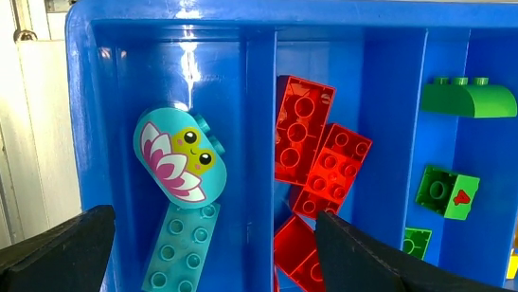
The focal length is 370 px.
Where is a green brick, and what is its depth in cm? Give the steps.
Pixel: (447, 191)
Edges: (440, 213), (453, 173)
Apparent size = √((453 − 440)² + (213 − 173)²) = 42 px
Physical size ≈ 3.0 cm
Depth = focal length × physical size ÷ apparent size = 370 × 3.0 ÷ 42 = 26.4 cm
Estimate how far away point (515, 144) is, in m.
0.232
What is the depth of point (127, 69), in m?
0.220
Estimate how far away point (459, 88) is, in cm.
23.1
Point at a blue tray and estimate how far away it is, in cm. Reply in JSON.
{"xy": [211, 54], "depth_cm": 22.8}
